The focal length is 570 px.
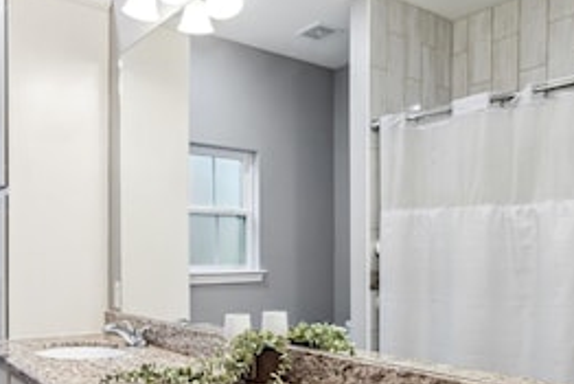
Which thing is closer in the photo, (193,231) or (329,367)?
(329,367)

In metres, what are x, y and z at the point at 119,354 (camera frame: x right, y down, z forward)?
(-0.63, 0.61, 1.99)

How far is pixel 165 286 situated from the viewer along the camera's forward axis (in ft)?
7.08

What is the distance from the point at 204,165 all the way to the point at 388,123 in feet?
2.68

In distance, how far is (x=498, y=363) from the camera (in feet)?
3.69

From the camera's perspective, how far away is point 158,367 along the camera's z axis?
5.09 feet

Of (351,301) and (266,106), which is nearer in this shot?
(351,301)

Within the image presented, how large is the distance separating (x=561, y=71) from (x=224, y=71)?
1143mm

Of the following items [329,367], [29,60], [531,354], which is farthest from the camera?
[29,60]

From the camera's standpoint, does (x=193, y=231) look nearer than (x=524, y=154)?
No

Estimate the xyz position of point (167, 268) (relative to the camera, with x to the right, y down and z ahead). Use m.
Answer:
(-0.48, 0.31, 2.15)

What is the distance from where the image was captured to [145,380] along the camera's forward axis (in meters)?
1.38

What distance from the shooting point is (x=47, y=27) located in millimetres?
2465

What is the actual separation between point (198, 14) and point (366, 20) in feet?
2.71

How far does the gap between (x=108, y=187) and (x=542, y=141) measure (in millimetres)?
1953

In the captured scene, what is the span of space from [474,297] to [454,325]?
0.25 feet

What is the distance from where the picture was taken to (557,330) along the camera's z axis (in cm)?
106

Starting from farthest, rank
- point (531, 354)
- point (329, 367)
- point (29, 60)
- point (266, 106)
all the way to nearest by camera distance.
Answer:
point (29, 60) → point (266, 106) → point (329, 367) → point (531, 354)

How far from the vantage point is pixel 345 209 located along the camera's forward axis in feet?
4.84

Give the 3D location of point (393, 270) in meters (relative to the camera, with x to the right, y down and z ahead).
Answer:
(0.24, 0.19, 1.35)

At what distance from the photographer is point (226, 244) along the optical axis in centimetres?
186

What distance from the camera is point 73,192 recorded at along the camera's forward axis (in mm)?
2462

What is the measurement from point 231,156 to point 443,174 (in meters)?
0.84
